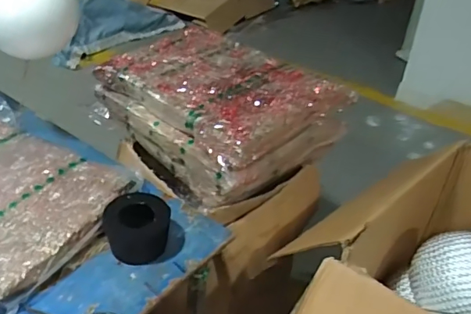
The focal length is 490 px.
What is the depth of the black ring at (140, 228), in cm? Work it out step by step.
Endpoints: (136, 192), (136, 265)
Real size ≈ 13.0 cm
Size in pixels = 265 - 192 = 73 px
Distance = focal length × real size / size in pixels = 490 × 13.0 / 73 = 87.3 cm
